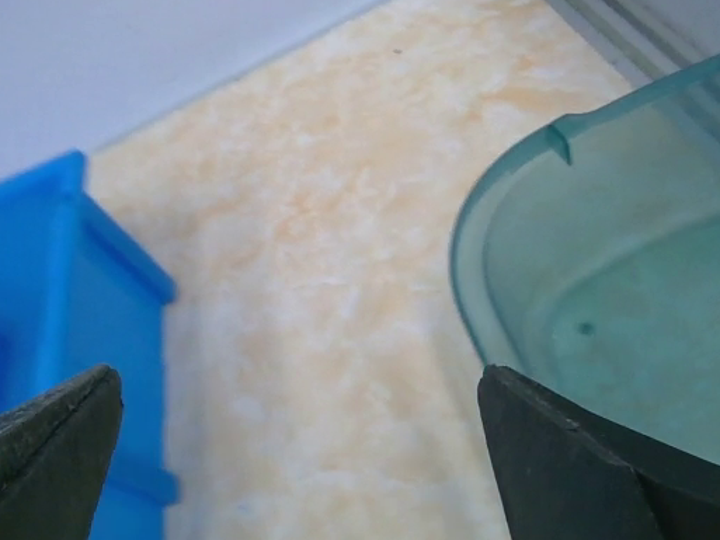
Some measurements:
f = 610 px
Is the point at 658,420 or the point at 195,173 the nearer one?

the point at 658,420

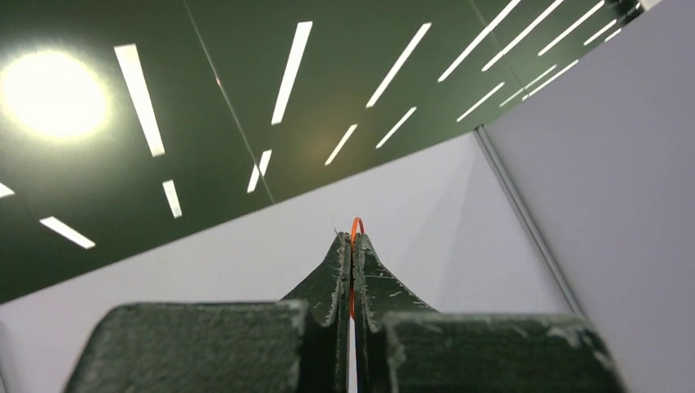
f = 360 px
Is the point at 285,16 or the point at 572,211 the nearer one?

the point at 285,16

